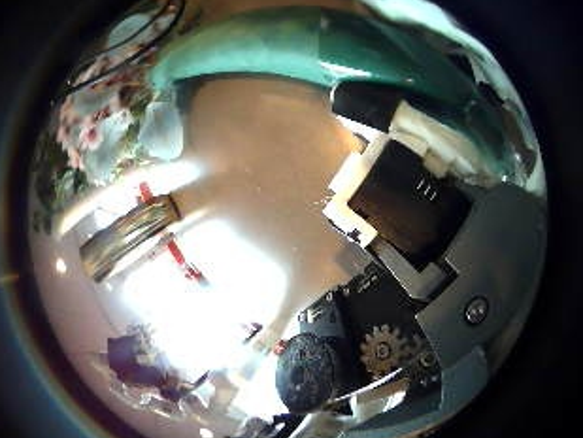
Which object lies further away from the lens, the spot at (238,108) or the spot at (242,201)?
The spot at (242,201).
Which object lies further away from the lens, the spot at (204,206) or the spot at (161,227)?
The spot at (161,227).
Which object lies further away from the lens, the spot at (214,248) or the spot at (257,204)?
The spot at (214,248).
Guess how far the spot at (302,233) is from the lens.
11.1 cm.
